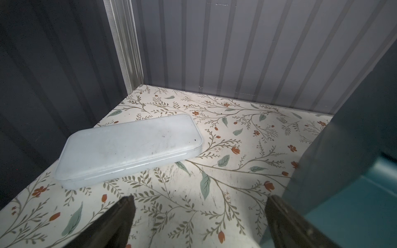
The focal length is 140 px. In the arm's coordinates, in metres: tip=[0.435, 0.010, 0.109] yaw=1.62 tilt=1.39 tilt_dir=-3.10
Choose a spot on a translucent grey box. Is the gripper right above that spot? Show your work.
Translucent grey box: pixel (128, 148)
Going straight down, the gripper lands at: (193, 246)
Offset right in the image ≈ -0.100 m
Offset up in the image ≈ 0.099 m
Image right, in the arm's axes = (cos(yaw), sin(yaw)) = (cos(1.62), sin(1.62)) = (-0.049, 0.999)
Image up, in the arm's axes = (-sin(yaw), cos(yaw)) = (-0.999, -0.049)
Move = offset right × image right + offset up × image up = -0.100 × (-0.049, 0.999) + 0.099 × (-0.999, -0.049) = (-0.094, -0.105) m
Goal = tip + move = (0.435, 0.010) + (-0.094, -0.105) = (0.341, -0.095) m
Length of the move = √((-0.094)² + (-0.105)²) = 0.141 m
Lined up (within 0.02 m)? 0.141 ≥ 0.02, so no
